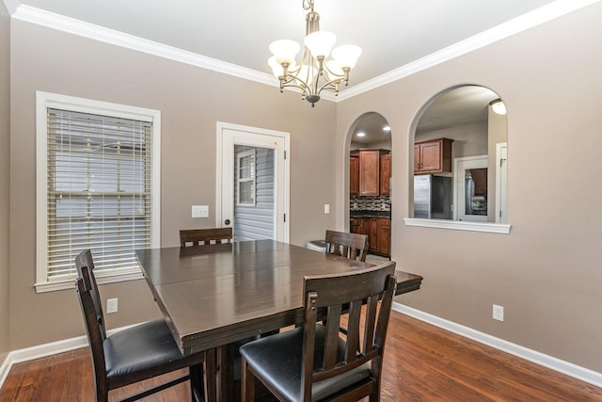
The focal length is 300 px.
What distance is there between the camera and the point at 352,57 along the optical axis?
1903mm

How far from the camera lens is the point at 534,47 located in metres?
2.33

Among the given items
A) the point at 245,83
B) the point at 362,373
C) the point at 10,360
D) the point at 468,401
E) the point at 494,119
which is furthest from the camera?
the point at 494,119

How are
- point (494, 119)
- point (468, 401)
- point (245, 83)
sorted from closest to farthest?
point (468, 401) → point (245, 83) → point (494, 119)

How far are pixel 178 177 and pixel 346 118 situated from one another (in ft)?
7.48

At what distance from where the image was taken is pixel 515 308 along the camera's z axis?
2.44 metres

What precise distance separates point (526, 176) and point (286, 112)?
8.30 ft

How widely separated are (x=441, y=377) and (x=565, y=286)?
3.74 ft

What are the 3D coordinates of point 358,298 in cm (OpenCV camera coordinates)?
(22, 36, 111)

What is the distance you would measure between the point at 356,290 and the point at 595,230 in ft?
6.84

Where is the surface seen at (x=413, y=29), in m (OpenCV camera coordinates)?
(0.95, -1.45, 2.53)

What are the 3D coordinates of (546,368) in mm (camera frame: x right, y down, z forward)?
(1835, 1254, 2232)

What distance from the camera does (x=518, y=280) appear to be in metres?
2.43

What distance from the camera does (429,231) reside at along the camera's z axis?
309 cm

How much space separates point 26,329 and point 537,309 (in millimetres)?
3980

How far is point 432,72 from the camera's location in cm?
301

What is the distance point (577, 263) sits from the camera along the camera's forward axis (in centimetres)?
214

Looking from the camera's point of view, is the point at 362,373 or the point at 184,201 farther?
the point at 184,201

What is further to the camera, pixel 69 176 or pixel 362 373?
pixel 69 176

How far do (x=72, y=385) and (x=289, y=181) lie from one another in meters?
2.64

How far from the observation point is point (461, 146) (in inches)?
227

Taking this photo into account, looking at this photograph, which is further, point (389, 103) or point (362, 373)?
point (389, 103)

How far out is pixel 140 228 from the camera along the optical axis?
282cm
